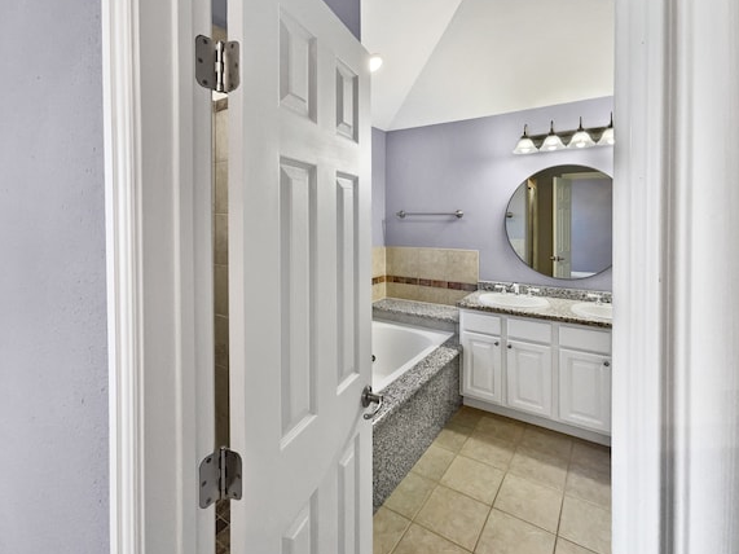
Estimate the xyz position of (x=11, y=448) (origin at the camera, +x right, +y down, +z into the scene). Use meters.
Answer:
(-0.86, 0.41, 0.90)

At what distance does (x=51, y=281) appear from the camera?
76cm

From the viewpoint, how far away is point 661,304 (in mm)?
252

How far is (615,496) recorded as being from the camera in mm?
285

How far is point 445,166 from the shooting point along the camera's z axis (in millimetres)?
3349

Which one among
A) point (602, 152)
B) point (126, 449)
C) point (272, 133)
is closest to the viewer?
point (126, 449)

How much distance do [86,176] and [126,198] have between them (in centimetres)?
17

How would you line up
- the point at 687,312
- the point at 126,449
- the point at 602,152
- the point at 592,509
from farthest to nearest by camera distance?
the point at 602,152 → the point at 592,509 → the point at 126,449 → the point at 687,312

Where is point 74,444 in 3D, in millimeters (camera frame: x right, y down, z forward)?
(-571, 324, 721)

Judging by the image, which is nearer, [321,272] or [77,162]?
[77,162]

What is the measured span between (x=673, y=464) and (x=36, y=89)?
117 centimetres

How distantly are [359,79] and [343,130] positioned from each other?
194mm

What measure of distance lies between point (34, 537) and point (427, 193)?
3.26 m

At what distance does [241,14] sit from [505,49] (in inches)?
95.2

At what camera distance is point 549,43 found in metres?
2.37

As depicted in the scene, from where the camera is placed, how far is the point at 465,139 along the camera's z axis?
323 centimetres

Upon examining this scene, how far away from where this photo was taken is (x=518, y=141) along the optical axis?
117 inches

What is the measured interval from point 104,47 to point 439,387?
2394 millimetres

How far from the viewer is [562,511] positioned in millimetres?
1853

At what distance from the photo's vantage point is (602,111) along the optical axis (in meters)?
2.66

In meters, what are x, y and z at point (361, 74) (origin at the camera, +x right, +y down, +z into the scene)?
(-0.02, -0.62, 1.11)

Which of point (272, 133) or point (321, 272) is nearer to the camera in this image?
point (272, 133)

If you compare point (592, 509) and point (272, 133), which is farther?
point (592, 509)
